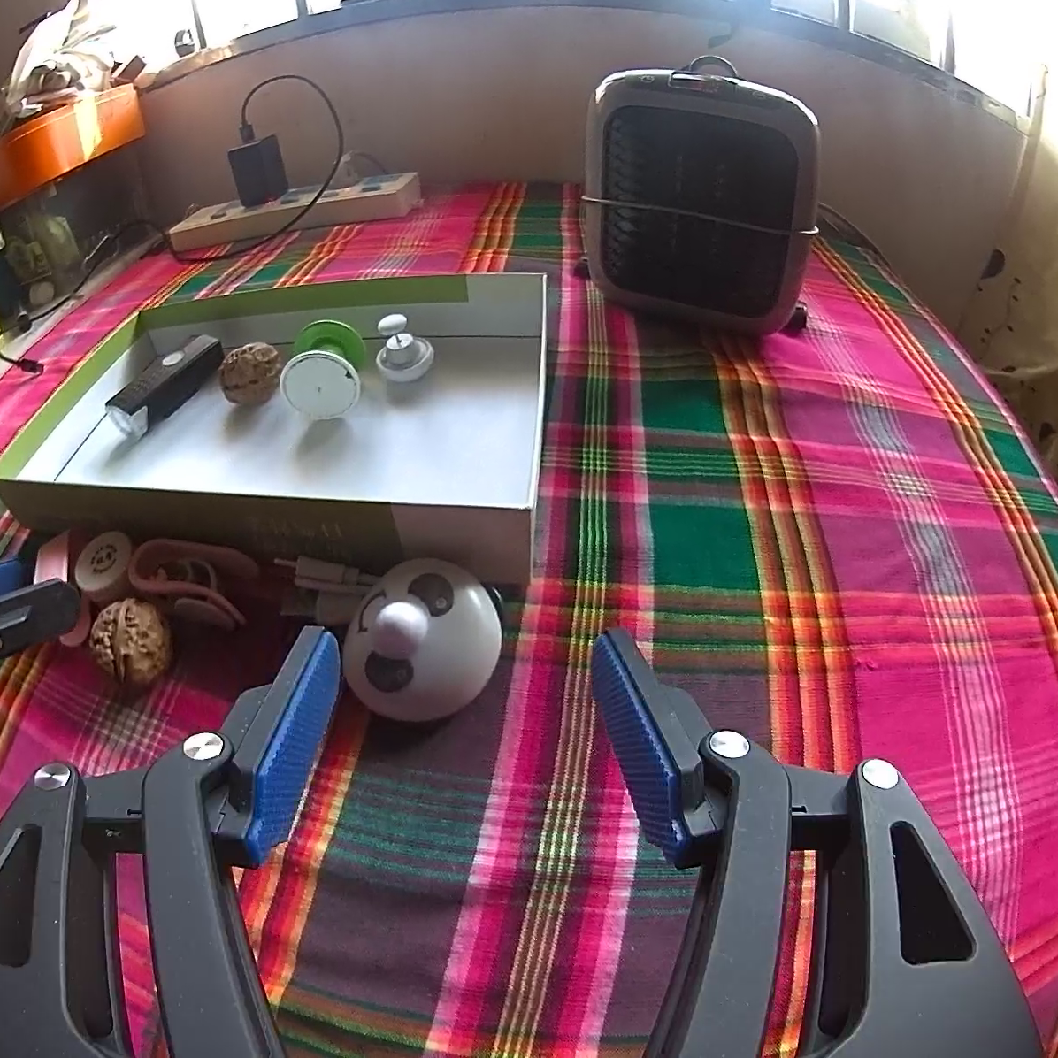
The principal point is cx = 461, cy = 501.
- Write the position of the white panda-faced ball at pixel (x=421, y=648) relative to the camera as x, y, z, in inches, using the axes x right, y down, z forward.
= (-0.4, 1.5, 5.2)
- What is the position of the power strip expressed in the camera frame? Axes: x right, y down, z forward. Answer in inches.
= (-2.6, -10.1, 16.0)
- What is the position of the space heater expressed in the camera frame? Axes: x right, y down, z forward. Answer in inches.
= (4.3, -6.0, 7.6)
